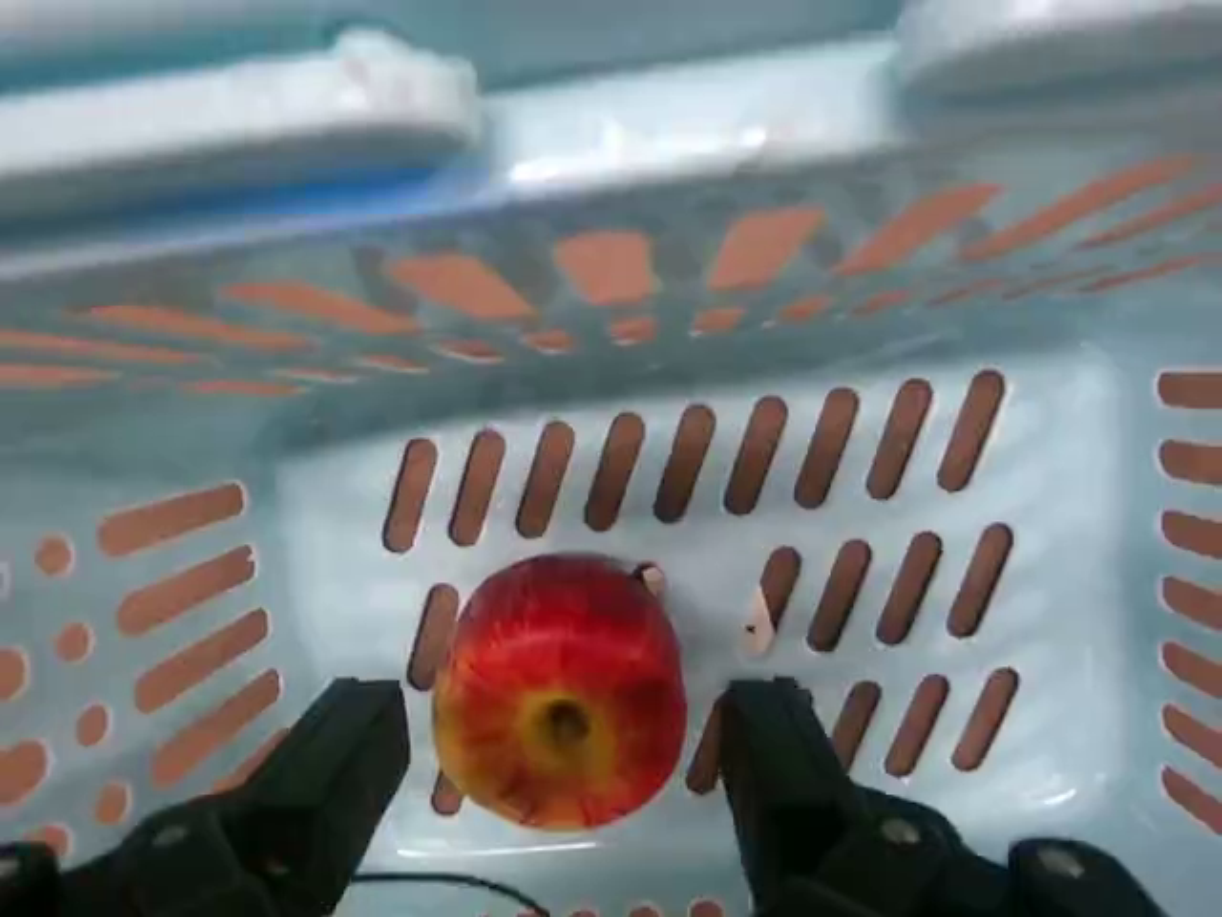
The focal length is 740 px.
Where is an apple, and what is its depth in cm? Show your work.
Location: (558, 696)
Edge pixels: (434, 692), (682, 692)
Apparent size = 682 − 434 = 248 px
Physical size ≈ 6.3 cm
Distance = focal length × physical size / apparent size = 740 × 6.3 / 248 = 18.8 cm
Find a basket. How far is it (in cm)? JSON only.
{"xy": [846, 362], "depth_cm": 22.1}
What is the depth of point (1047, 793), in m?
0.24
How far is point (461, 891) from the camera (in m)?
0.24
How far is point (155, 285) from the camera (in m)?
0.08
